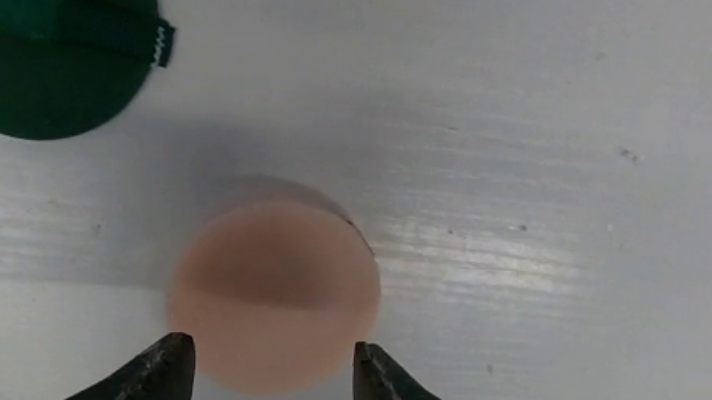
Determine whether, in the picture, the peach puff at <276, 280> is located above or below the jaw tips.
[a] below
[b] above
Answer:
b
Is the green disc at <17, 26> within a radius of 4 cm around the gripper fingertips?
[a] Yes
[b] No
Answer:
b
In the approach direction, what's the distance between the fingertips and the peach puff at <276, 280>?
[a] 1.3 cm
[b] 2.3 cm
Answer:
b
